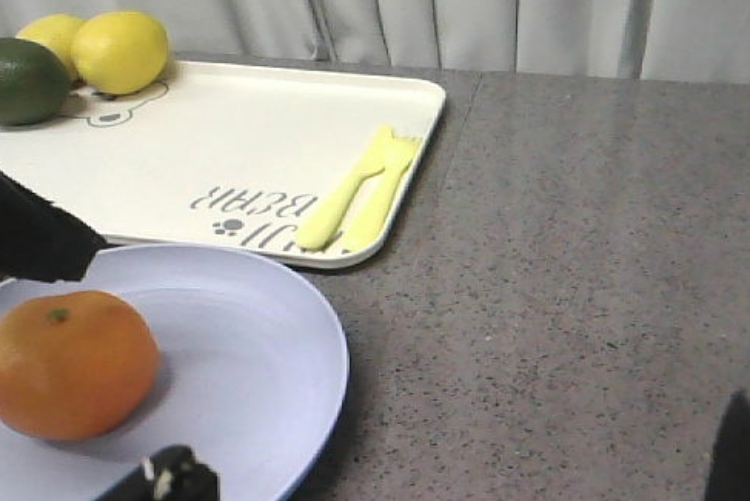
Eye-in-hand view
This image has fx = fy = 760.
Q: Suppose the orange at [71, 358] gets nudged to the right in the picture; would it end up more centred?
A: Yes
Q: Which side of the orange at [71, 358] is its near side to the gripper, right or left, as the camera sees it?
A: Right
